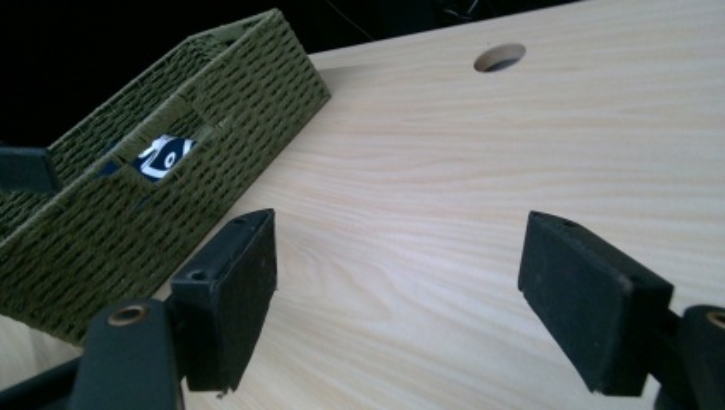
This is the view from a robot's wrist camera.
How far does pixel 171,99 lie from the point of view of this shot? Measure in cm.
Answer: 35.1 centimeters
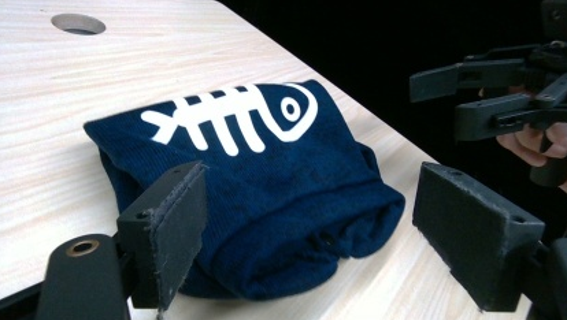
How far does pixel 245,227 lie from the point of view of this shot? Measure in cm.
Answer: 15.6 centimeters
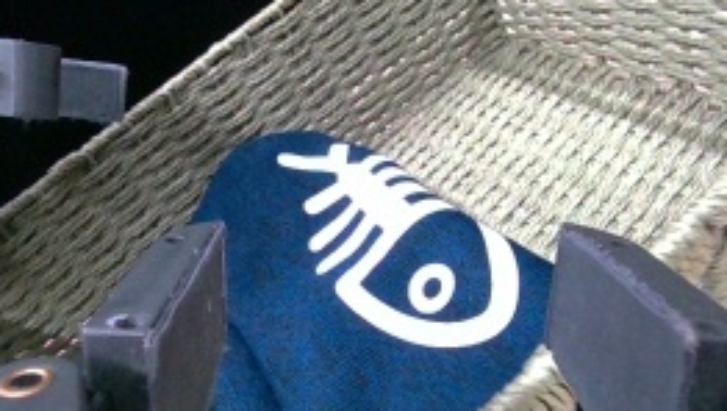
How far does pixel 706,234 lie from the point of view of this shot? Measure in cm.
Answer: 14.1 centimeters
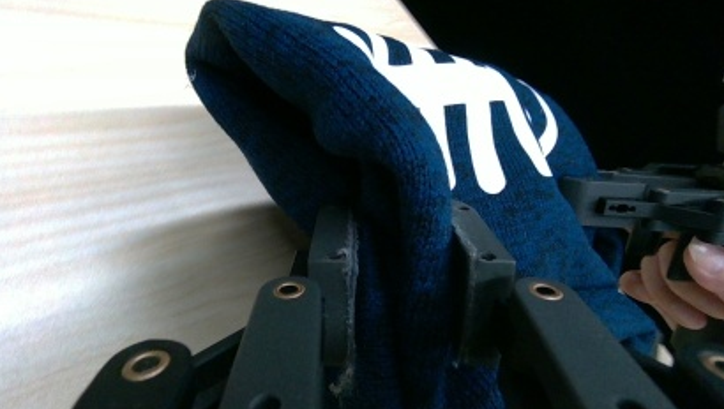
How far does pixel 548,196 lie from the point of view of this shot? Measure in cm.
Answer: 18.0 centimeters
